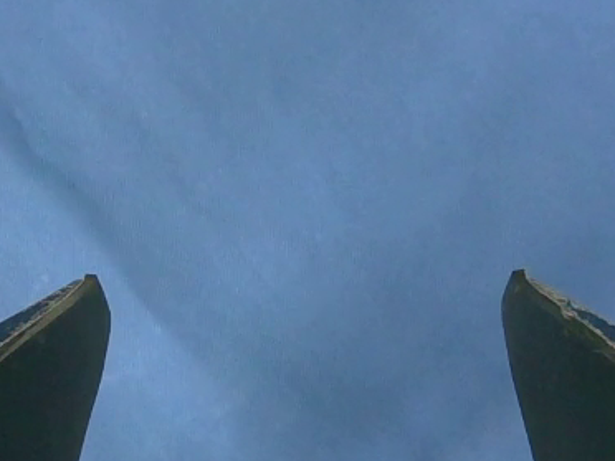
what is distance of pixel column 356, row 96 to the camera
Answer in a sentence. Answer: From the viewpoint of this photo, pixel column 356, row 96 is 250 mm away.
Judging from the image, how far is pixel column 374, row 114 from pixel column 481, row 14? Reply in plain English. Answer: Straight-line distance, pixel column 374, row 114 to pixel column 481, row 14: 53 mm.
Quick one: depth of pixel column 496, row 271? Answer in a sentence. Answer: From the look of it, pixel column 496, row 271 is 256 mm from the camera.
